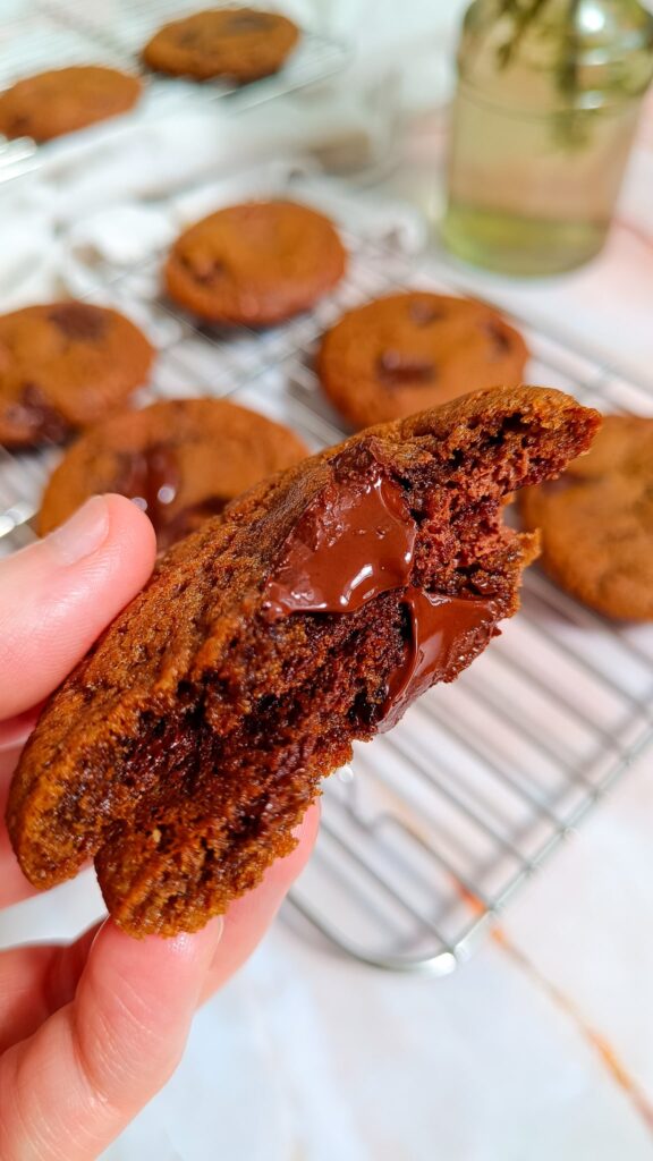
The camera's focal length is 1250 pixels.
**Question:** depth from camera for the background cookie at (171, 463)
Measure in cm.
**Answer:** I'd say 35.2 centimeters.

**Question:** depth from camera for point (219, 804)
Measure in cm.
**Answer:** I'd say 21.1 centimeters.

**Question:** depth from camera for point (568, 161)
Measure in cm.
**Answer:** I'd say 40.9 centimeters.

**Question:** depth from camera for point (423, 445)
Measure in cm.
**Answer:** I'd say 21.3 centimeters.

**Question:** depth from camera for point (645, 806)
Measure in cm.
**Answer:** I'd say 30.9 centimeters.

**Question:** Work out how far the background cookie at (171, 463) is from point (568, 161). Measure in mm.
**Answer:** 170 millimeters

